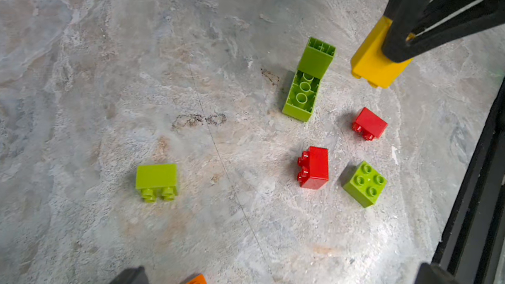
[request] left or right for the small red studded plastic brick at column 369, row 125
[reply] Right
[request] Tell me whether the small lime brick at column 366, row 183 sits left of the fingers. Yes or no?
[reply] No
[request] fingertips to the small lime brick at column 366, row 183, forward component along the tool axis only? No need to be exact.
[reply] 0.17 meters
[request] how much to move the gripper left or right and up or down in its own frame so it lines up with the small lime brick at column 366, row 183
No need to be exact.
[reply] 0.09 meters right and 0.10 meters down
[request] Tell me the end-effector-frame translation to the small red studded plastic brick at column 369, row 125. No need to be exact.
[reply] 0.10 meters right, 0.06 meters down and 0.22 meters forward
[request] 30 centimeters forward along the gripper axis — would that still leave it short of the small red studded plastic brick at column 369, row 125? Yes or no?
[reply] No
